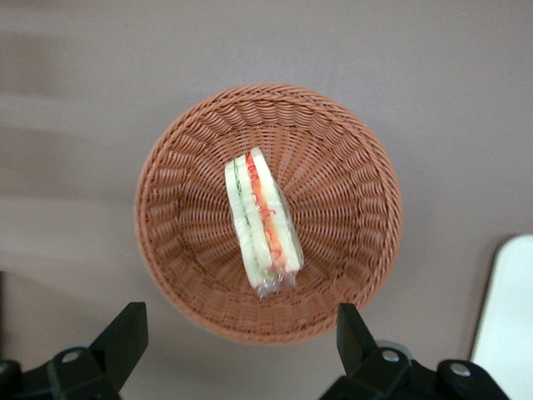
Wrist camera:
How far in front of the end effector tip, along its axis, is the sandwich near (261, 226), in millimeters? Looks like 145 mm.
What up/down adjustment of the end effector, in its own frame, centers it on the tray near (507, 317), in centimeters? It's 13.7 cm down.
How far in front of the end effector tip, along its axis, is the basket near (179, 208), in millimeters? Looks like 241 mm.
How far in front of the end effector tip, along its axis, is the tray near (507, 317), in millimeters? Looks like 235 mm.
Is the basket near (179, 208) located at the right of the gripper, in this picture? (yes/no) no
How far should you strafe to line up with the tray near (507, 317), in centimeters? I'd say 32.6 cm right.
